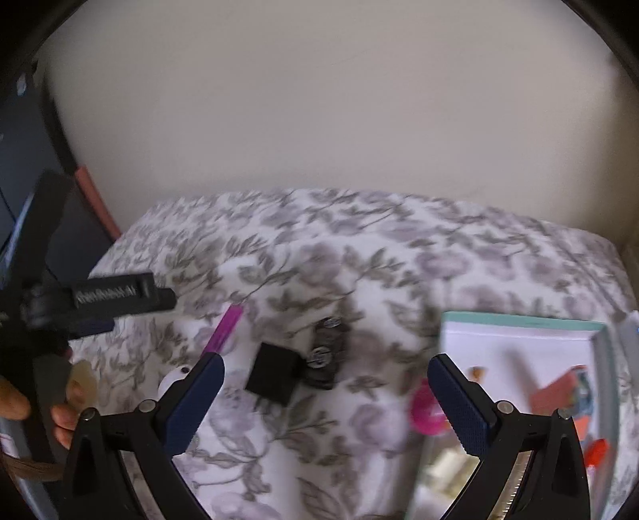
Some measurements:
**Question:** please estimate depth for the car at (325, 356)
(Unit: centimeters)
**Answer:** 20.3

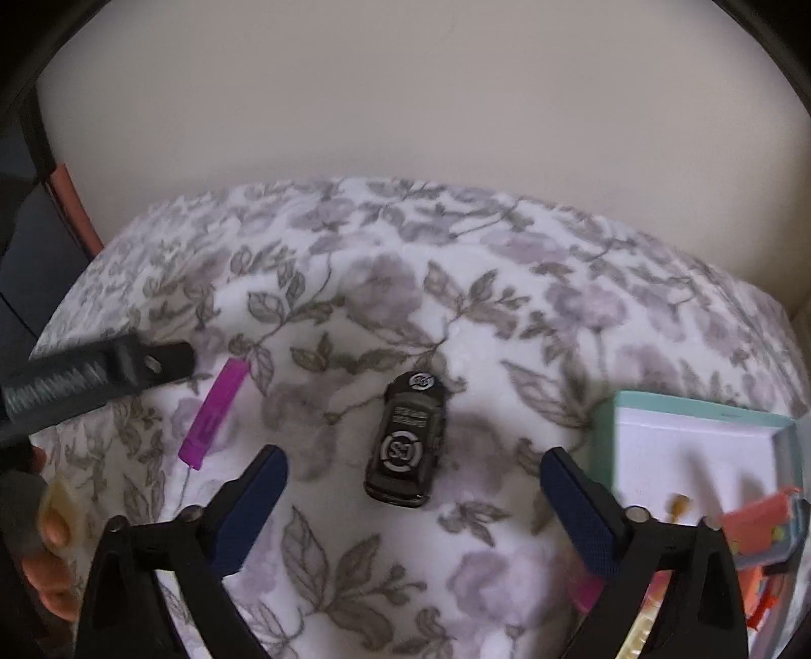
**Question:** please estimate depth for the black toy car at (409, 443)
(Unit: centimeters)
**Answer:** 13.6

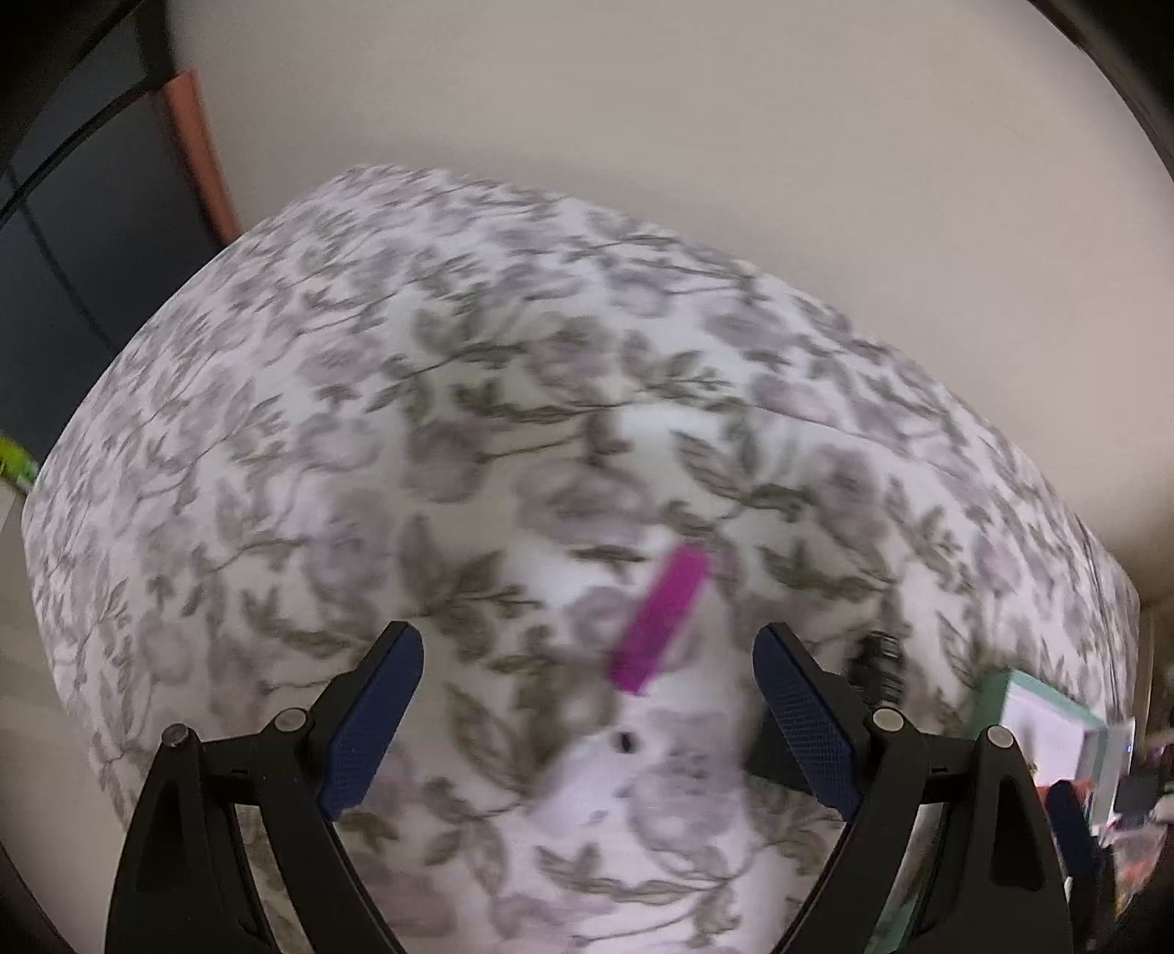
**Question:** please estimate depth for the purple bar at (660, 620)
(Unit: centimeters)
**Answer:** 20.7

